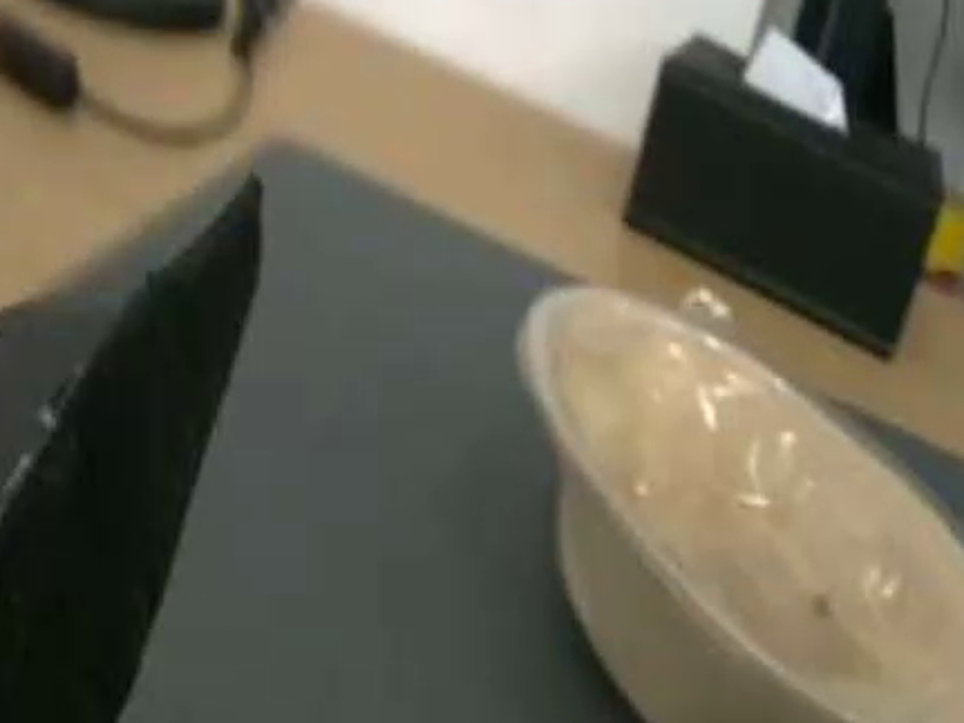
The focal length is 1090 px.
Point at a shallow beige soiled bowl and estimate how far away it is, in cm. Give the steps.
Location: (772, 589)
Edge pixels: (604, 670), (883, 456)
Apparent span = sqrt((883 - 604)^2 + (670 - 456)^2) = 352 px
Actual span: about 13.4 cm
Depth = focal length * actual span / apparent span = 1090 * 13.4 / 352 = 41.5 cm
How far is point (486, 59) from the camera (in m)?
0.919
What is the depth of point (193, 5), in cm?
75.8
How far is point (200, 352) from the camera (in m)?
0.113
